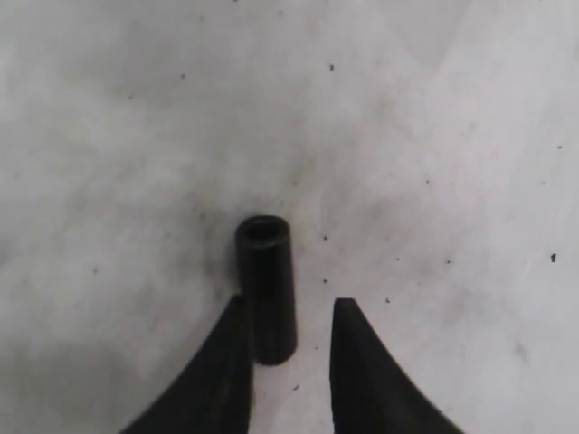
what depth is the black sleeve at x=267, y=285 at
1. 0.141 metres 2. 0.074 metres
1.

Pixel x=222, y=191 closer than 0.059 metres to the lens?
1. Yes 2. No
2.

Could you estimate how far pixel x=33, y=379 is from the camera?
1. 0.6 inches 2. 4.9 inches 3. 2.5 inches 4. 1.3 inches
2.

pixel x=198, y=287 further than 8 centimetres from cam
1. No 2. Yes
2.

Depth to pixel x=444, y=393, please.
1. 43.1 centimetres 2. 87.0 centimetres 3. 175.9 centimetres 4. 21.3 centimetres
4.

